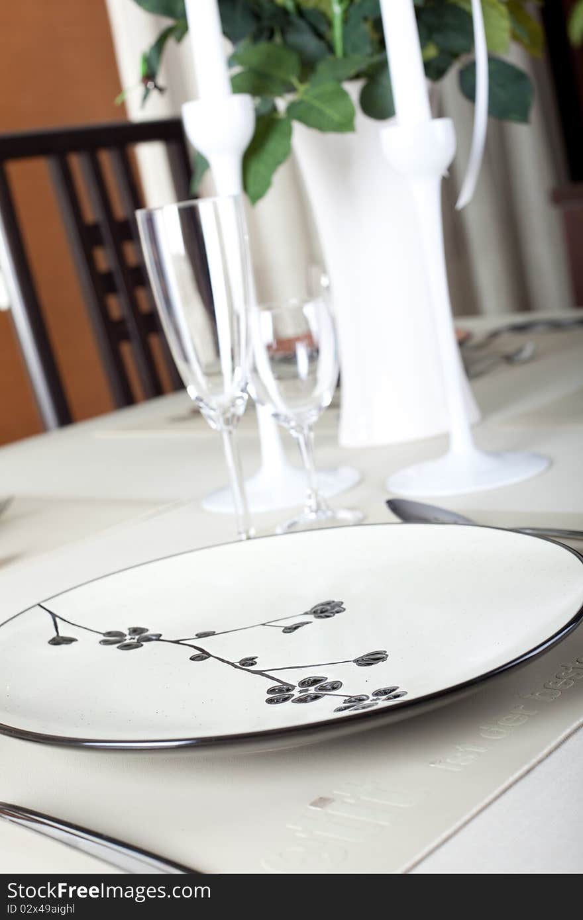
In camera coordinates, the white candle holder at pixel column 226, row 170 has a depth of 1.14 meters.
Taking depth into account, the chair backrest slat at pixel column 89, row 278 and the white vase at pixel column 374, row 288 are 0.64 meters apart.
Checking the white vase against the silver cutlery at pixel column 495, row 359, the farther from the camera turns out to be the silver cutlery.
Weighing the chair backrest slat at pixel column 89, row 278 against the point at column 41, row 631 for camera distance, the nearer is the point at column 41, row 631.
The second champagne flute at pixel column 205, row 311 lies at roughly 0.98 meters from the camera.
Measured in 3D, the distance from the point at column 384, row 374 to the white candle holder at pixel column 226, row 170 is 0.19 meters.
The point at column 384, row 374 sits 1.22 meters from the camera.
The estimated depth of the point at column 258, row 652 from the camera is 0.84 meters.
